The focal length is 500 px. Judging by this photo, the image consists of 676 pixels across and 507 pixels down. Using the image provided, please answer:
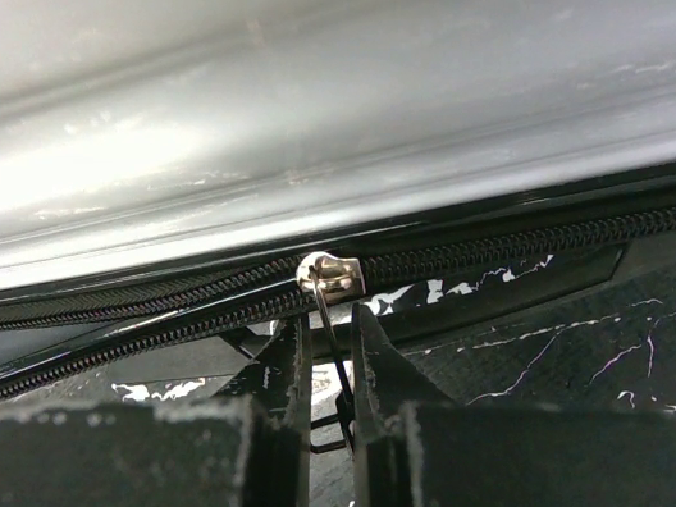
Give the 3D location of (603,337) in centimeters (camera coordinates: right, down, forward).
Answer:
(11.6, 3.7, 21.6)

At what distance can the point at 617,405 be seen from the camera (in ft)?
0.694

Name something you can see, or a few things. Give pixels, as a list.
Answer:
- metal zipper slider [330, 274]

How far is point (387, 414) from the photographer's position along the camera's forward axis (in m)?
0.071

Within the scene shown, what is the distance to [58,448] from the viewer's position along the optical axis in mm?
33

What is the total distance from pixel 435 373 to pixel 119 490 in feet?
0.691

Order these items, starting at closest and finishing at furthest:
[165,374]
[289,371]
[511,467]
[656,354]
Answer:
[511,467]
[289,371]
[656,354]
[165,374]

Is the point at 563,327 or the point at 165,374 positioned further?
the point at 165,374

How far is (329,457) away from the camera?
0.779ft

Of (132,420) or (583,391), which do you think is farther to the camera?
(583,391)

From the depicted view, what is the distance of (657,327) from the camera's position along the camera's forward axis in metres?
0.212

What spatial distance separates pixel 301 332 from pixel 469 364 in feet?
0.433

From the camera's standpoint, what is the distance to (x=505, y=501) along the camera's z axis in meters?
0.030

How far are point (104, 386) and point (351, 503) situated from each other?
0.138 metres

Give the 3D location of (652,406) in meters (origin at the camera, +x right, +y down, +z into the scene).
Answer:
(0.135, 0.066, 0.212)

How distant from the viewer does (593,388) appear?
0.710ft

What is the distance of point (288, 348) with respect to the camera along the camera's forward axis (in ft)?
0.345
